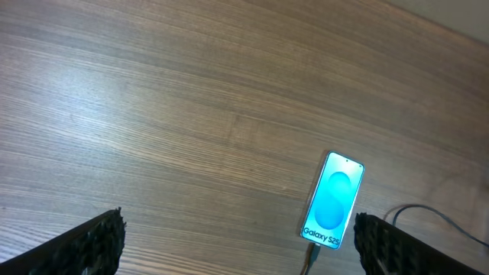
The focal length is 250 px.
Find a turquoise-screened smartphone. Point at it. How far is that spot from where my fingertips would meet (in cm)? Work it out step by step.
Where the fingertips would meet: pixel (242, 225), depth ≈ 9.5 cm
Turquoise-screened smartphone: pixel (341, 171), depth ≈ 40.6 cm
Ahead = object depth - fingertip depth = 40.6 - 9.5 = 31.1 cm
Right of the fingertips ≈ 16.0 cm
Down from the fingertips ≈ 2.1 cm
Distance = √(ahead² + right² + down²) = √(31.1² + 16.0² + 2.1²) = 35.0 cm
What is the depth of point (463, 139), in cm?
47.1
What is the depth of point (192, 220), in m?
0.361
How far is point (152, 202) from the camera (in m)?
0.353
